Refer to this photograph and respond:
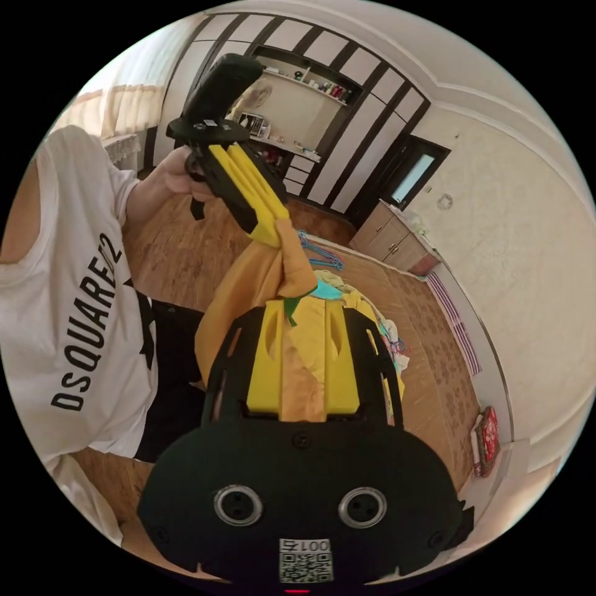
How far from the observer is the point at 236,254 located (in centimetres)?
151.9

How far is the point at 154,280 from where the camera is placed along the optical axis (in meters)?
1.052

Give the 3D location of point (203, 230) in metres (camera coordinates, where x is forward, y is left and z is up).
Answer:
(1.530, 0.988, 0.733)

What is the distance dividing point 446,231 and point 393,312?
5.282 ft

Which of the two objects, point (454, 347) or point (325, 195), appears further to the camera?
point (325, 195)

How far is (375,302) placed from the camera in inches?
41.78

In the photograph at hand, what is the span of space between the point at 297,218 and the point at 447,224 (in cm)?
209.8

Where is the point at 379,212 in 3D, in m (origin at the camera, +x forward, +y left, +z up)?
(2.104, -1.099, 1.267)

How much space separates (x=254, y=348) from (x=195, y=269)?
1471mm

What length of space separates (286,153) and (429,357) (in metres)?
3.302

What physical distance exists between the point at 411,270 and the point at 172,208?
2.894 metres

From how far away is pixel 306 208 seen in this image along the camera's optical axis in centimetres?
277.9

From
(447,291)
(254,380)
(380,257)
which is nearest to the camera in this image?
(254,380)

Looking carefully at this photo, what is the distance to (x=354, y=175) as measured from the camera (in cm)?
249.5

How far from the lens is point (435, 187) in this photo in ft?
5.437

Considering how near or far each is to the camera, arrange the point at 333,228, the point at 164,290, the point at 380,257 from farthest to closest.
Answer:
1. the point at 333,228
2. the point at 380,257
3. the point at 164,290

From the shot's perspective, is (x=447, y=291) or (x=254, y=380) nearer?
(x=254, y=380)

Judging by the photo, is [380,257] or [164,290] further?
[380,257]

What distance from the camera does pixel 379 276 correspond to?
4.269 ft

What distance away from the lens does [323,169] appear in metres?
2.402

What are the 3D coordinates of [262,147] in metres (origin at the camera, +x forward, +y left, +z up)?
(2.171, 0.620, 2.566)

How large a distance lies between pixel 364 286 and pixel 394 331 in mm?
361

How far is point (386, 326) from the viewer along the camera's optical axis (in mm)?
882
